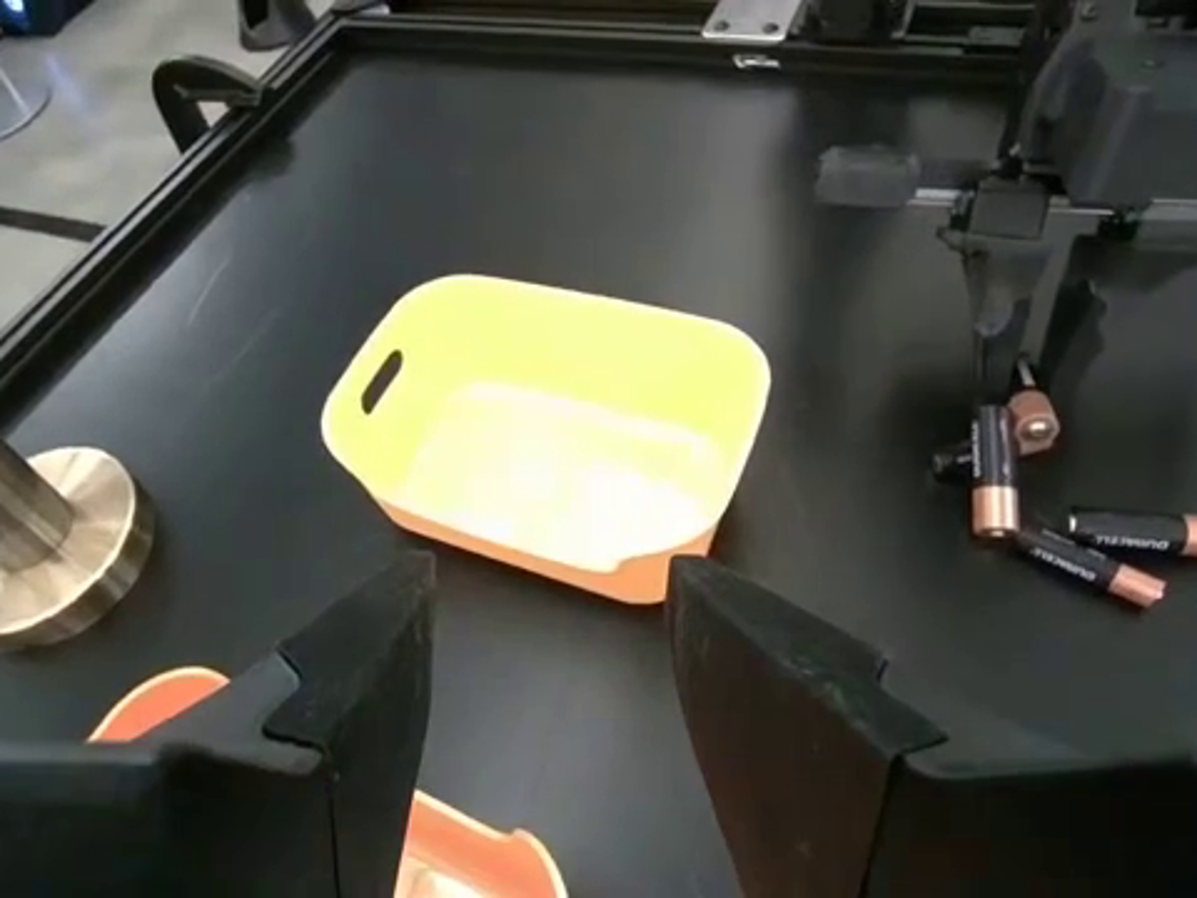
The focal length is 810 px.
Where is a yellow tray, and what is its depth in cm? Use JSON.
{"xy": [539, 415], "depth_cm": 38.0}
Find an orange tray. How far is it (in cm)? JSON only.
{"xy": [467, 861], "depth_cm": 26.4}
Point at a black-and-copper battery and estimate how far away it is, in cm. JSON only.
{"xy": [1056, 550], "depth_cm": 29.3}
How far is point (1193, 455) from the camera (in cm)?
31.3
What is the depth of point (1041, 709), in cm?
26.9
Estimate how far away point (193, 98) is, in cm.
62.8
